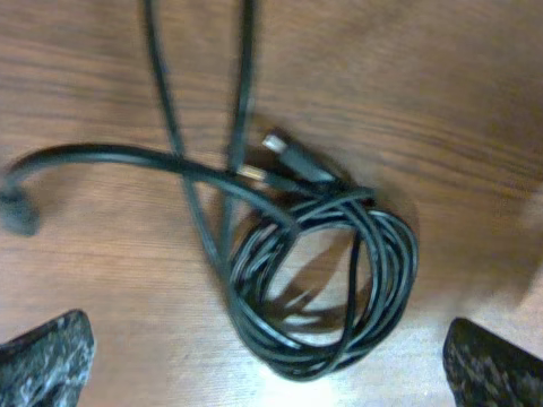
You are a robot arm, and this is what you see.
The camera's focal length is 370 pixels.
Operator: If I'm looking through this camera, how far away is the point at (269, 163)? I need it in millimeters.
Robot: 204mm
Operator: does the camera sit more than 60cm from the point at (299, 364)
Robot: nope
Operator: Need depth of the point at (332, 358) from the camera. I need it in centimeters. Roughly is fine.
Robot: 23cm
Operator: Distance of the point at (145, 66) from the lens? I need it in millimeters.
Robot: 171mm
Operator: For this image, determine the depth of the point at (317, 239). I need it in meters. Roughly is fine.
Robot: 0.23m
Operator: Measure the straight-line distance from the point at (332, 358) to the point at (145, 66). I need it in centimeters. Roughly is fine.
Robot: 19cm
